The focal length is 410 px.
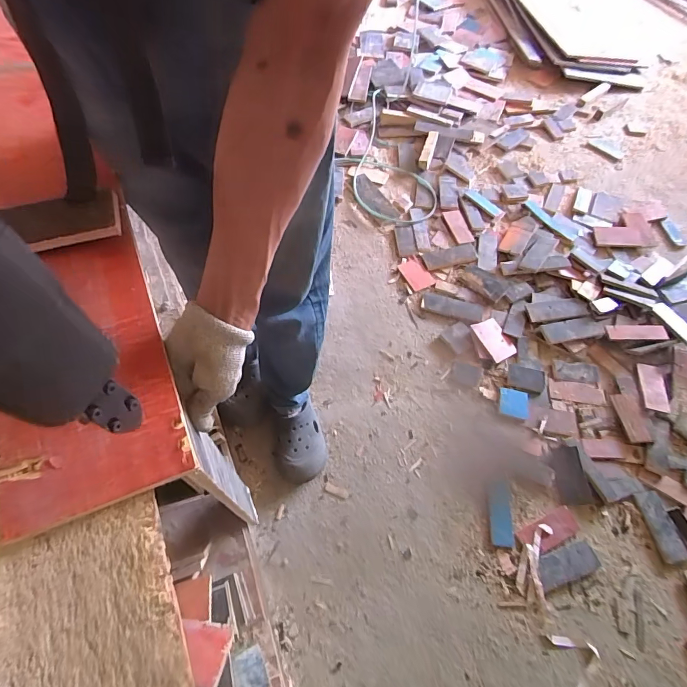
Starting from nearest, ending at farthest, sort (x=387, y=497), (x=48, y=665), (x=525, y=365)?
(x=48, y=665) → (x=387, y=497) → (x=525, y=365)

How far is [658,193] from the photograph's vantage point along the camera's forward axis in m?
1.578

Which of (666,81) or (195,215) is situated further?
(666,81)

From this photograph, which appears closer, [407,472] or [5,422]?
[5,422]

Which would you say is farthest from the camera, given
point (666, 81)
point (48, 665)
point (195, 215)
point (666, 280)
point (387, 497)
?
point (666, 81)

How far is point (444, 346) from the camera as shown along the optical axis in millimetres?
1224

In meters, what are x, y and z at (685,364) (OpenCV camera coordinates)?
(0.980, 0.059, 1.170)

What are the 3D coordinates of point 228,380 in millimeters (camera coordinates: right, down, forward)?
(-118, 38, 421)

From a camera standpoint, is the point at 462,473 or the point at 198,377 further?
the point at 462,473

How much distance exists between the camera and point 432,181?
161.5cm

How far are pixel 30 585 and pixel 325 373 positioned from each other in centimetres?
86.5

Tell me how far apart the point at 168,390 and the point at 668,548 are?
113.9 cm

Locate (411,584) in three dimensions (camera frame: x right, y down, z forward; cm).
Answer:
(14.8, 52.1, 88.5)

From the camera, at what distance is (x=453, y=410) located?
1127 millimetres

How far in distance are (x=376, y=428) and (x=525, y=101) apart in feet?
5.888

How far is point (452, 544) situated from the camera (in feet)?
3.023

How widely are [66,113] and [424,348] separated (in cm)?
97.8

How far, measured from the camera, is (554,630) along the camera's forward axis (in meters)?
0.846

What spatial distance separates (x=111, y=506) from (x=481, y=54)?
2.557 meters

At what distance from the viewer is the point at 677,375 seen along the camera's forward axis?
1.163m

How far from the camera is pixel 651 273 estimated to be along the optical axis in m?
1.373

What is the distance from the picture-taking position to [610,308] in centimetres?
127.3

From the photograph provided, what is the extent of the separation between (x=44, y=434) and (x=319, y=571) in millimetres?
706
